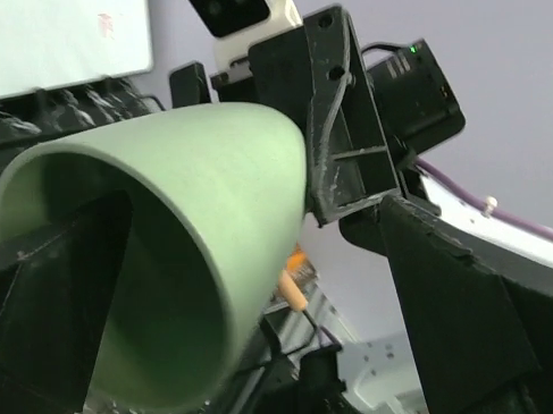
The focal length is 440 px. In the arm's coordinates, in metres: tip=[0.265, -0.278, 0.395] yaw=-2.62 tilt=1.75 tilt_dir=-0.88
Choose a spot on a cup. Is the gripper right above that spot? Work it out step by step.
Cup: at (203, 200)
Spot straight below the gripper: (256, 204)
Gap right in the picture: about -0.032 m
Gap up in the picture: about -0.037 m
Picture right, in the arm's axes = (cos(yaw), sin(yaw)) = (cos(-2.62), sin(-2.62)) = (-0.867, -0.498)
Picture up, in the arm's axes = (-sin(yaw), cos(yaw)) = (0.498, -0.867)
Move = gap right * picture right + gap up * picture up = -0.032 * (-0.867, -0.498) + (-0.037) * (0.498, -0.867) = (0.009, 0.048) m
Target = tip + move = (0.265, -0.278) + (0.009, 0.048) = (0.274, -0.230) m
Length of the move = sqrt(0.009^2 + 0.048^2) = 0.049 m
Lined up (within 0.02 m)? 0.049 >= 0.02, so no
